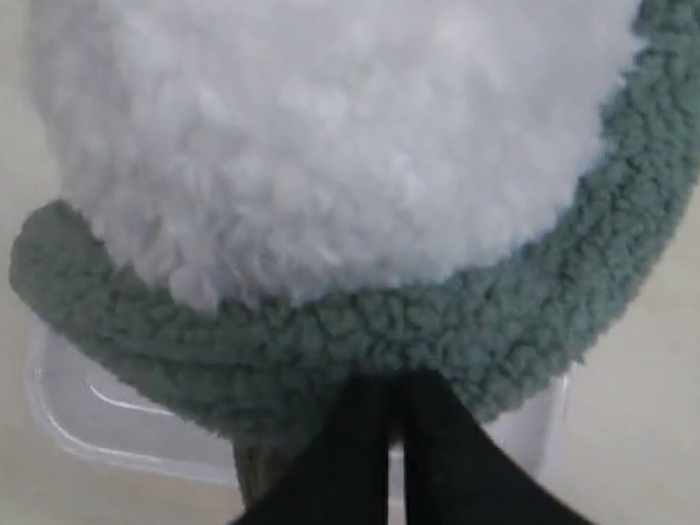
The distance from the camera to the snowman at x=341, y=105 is 9.8 cm.
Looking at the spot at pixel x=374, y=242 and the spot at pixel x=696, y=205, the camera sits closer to the spot at pixel x=374, y=242.
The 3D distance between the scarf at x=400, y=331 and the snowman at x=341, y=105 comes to 3.7 cm.
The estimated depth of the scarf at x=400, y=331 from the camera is 11.3 cm.
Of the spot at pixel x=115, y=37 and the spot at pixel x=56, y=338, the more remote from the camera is the spot at pixel x=56, y=338.
